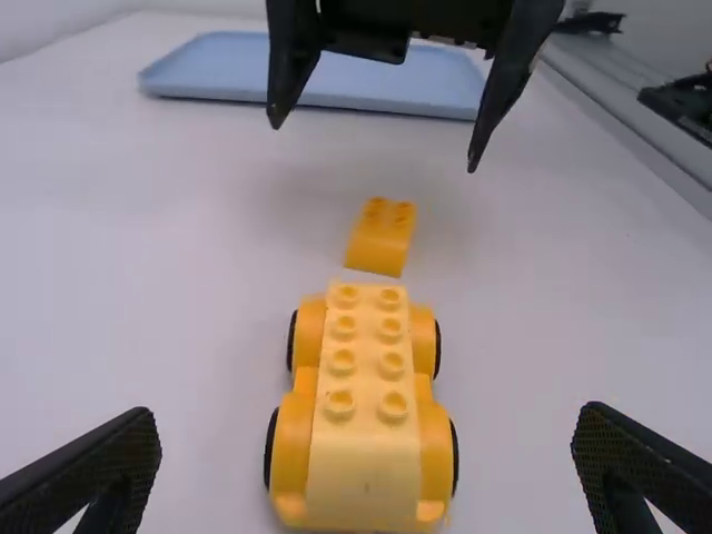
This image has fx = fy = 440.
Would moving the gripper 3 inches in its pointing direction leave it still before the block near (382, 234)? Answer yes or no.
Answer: yes
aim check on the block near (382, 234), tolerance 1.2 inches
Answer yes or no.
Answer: yes
